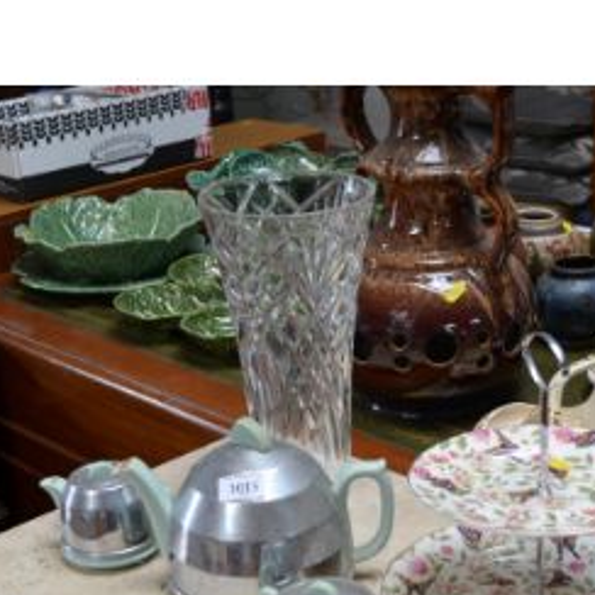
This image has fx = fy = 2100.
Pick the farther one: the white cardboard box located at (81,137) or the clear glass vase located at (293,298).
the white cardboard box
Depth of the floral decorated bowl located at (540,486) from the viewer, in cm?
169.0 centimetres
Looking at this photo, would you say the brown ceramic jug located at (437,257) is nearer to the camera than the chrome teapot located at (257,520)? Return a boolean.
false
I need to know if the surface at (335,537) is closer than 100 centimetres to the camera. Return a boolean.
false
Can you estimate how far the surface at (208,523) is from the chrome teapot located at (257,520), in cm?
4.3 centimetres
